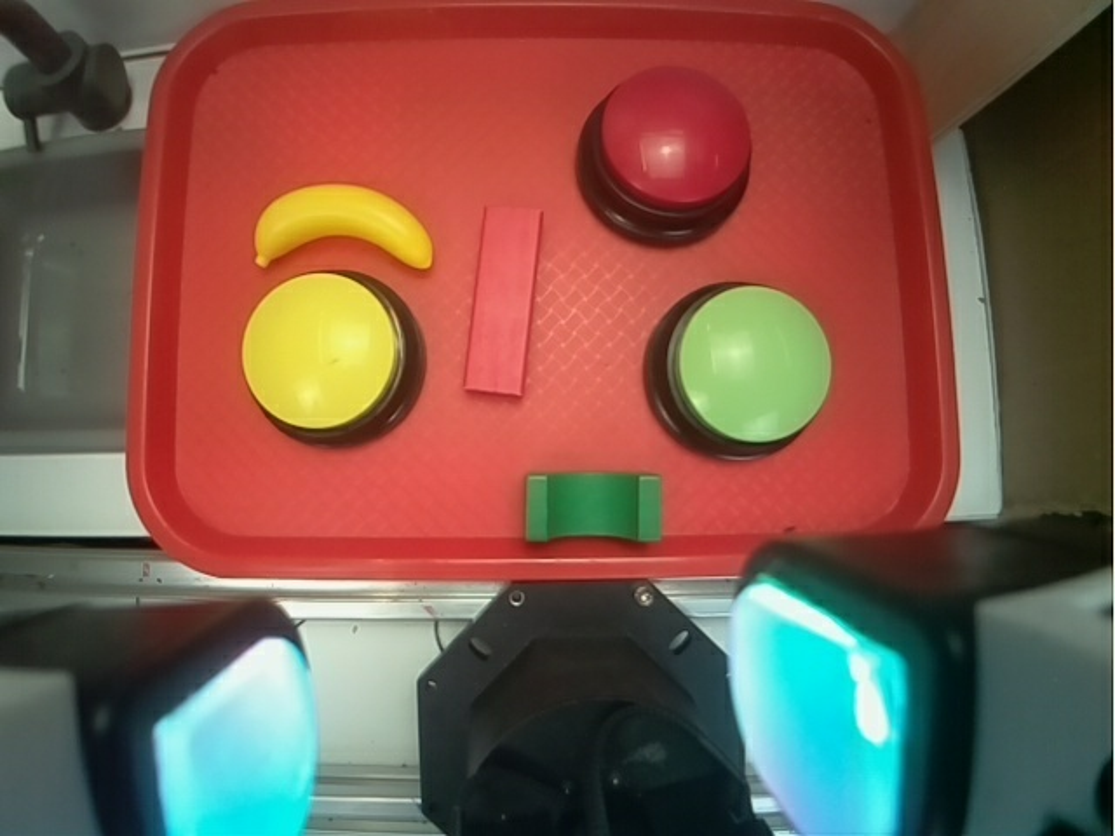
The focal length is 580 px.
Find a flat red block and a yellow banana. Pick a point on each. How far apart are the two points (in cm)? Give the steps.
Flat red block: pixel (504, 302), depth ≈ 27.9 cm
Yellow banana: pixel (342, 222), depth ≈ 27.4 cm
Gap in the image plane ≈ 8.7 cm
Depth gap = 27.9 - 27.4 = 0.5 cm
Straight-line distance = sqrt(gap in the image plane^2 + depth gap^2) = sqrt(8.7^2 + 0.5^2) = 8.7 cm
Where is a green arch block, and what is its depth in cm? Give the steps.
Position in the image: (594, 509)
Edges: (525, 507), (661, 507)
Apparent size = 661 - 525 = 136 px
True size ≈ 6.4 cm
Distance from the camera = focal length * true size / apparent size = 580 * 6.4 / 136 = 27.3 cm
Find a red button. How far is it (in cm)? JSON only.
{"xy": [673, 140], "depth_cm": 26.2}
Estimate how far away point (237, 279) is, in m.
0.286
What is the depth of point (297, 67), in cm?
29.3
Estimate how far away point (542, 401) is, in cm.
28.8
